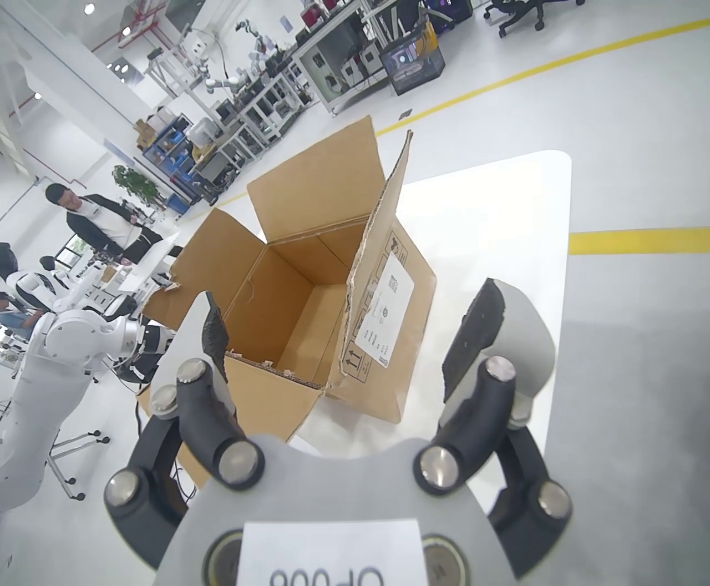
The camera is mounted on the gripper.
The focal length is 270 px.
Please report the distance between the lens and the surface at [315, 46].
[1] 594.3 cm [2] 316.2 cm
[2]
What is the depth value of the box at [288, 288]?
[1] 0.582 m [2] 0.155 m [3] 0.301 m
[1]
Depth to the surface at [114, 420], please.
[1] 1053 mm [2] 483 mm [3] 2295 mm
[3]
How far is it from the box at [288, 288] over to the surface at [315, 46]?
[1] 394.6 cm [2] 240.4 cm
[1]
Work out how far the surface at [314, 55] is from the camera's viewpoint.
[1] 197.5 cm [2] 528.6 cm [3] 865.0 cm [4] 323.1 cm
[4]
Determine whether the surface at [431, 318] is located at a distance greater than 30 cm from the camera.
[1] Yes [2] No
[1]
